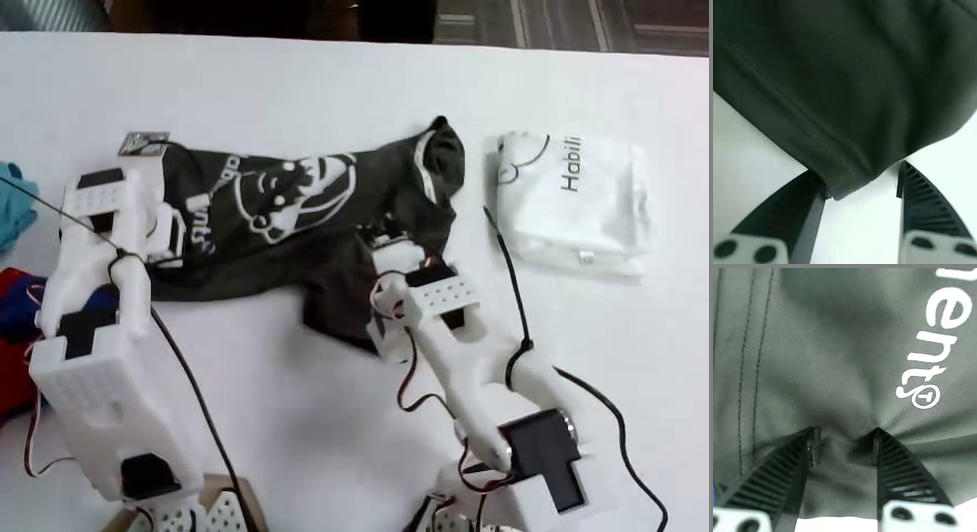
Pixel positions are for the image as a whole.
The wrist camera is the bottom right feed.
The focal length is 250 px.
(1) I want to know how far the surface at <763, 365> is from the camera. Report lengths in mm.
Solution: Around 104 mm
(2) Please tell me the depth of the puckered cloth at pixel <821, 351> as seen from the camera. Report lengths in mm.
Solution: Around 106 mm
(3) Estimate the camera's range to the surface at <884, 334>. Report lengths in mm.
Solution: Around 106 mm
